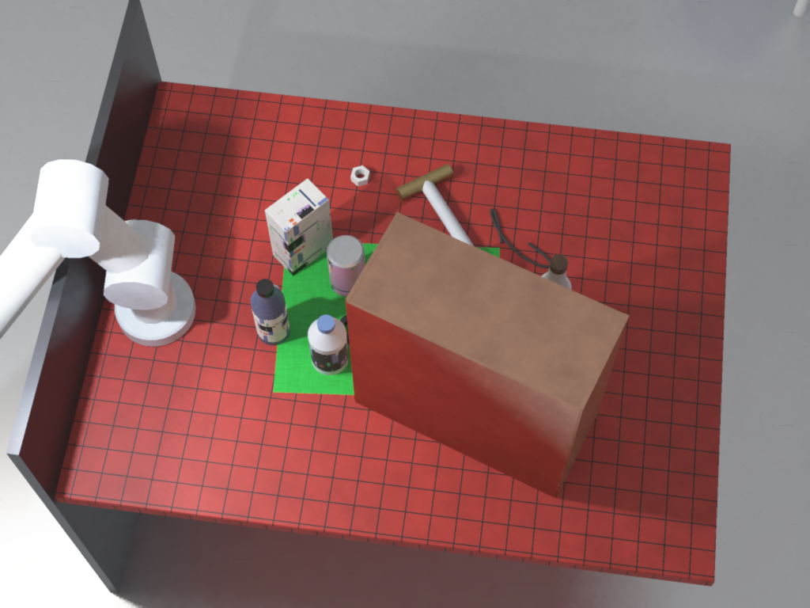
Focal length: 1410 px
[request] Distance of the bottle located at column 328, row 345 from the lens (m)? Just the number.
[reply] 2.42
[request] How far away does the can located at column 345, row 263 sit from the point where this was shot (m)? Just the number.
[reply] 2.47
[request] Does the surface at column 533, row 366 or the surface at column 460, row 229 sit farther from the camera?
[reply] surface at column 460, row 229
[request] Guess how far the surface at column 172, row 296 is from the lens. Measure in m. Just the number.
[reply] 2.50
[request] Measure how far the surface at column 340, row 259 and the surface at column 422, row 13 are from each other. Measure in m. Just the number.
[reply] 1.33
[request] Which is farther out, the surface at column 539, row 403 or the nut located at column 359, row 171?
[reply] nut located at column 359, row 171
